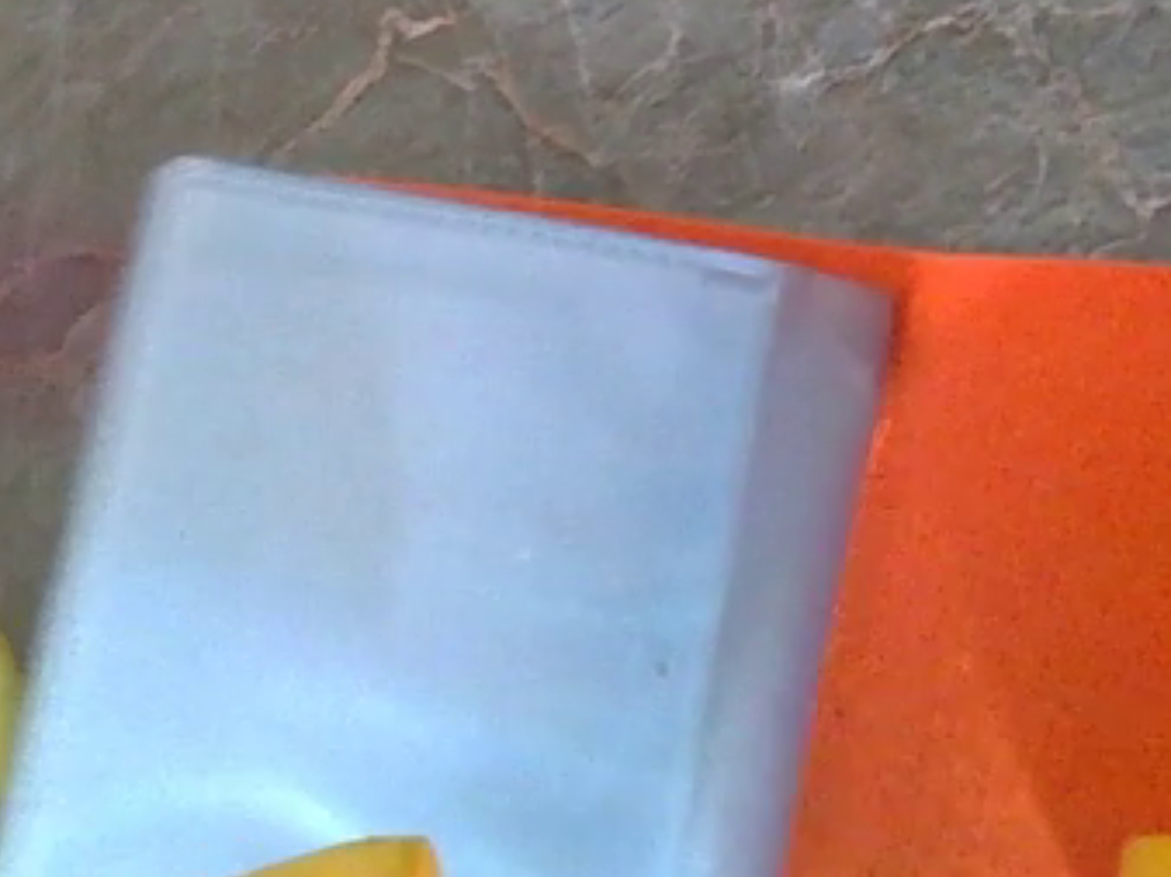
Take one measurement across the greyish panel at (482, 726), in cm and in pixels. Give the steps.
True size ≈ 6.4 cm
Edge pixels: (40, 638), (794, 788)
Size in pixels = √((794 - 40)² + (788 - 638)²) = 769 px
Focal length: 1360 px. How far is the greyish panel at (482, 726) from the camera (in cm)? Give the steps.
Depth = focal length × true size / size in pixels = 1360 × 6.4 / 769 = 11.3 cm
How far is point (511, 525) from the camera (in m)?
0.108
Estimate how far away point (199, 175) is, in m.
0.113
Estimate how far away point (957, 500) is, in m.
0.112
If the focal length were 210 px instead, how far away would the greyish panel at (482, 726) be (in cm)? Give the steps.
Depth = focal length × true size / size in pixels = 210 × 6.4 / 769 = 1.7 cm
